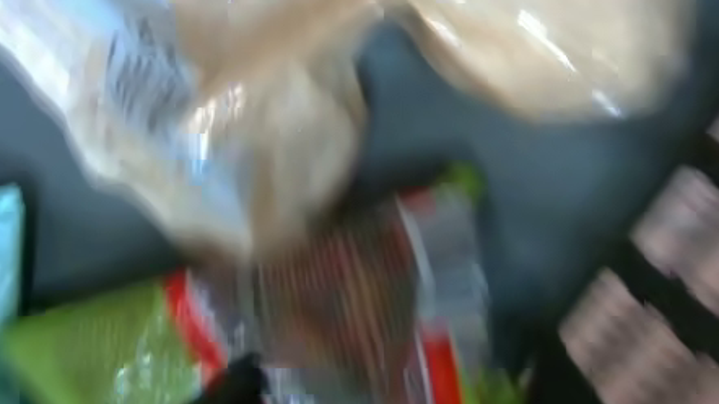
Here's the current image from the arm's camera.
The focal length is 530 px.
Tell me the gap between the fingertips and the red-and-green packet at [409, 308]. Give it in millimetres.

57 mm.

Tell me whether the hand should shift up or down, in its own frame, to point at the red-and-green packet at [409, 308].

Down.

